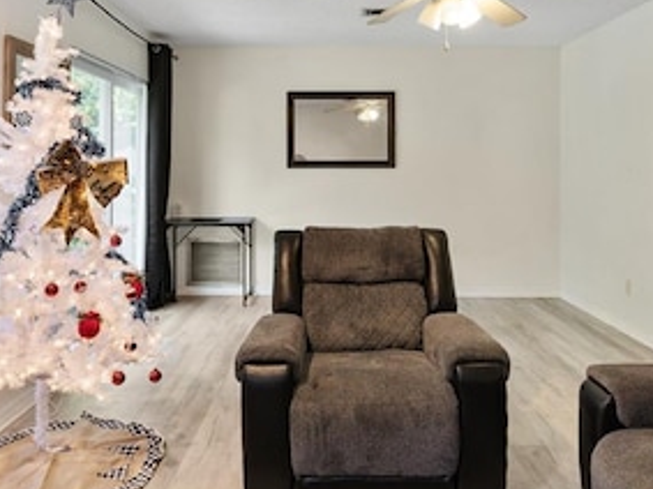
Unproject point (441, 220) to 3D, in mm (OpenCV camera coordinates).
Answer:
(1139, -270, 6056)

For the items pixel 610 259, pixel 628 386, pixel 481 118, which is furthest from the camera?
pixel 481 118

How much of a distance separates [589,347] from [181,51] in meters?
4.45

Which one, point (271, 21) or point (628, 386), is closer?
point (628, 386)

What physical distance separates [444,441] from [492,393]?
24 cm

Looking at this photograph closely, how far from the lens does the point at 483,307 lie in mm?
5681

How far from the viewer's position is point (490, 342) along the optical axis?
2.37 m

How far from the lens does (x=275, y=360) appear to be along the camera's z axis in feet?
7.51

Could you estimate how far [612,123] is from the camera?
15.9 ft

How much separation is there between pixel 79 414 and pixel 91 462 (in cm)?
61

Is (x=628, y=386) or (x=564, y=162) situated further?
(x=564, y=162)

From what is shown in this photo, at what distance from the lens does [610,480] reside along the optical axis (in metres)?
1.87

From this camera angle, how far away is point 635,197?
15.0ft

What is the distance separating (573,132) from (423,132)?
139 centimetres

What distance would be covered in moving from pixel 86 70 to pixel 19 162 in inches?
73.9

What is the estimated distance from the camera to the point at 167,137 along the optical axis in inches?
223

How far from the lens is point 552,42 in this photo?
564 cm

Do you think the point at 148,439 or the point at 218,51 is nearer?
the point at 148,439

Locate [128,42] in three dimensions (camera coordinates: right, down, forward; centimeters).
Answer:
(-164, -168, 491)

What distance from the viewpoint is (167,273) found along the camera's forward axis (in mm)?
5796

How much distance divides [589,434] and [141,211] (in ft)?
14.4

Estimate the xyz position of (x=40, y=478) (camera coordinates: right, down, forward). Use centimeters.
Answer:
(-116, 93, 262)

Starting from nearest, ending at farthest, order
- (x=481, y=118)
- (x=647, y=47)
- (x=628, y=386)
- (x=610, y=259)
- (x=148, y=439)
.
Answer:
(x=628, y=386)
(x=148, y=439)
(x=647, y=47)
(x=610, y=259)
(x=481, y=118)
